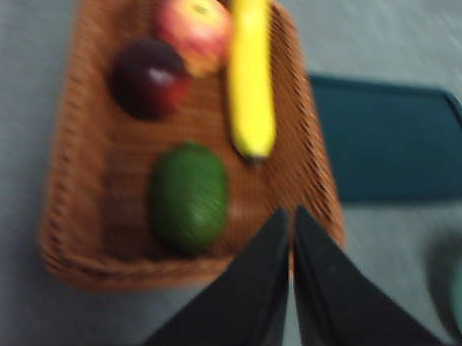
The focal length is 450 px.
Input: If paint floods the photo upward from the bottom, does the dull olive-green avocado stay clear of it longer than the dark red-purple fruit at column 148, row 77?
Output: no
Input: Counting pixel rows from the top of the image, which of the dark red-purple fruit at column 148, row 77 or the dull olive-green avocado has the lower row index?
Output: the dark red-purple fruit
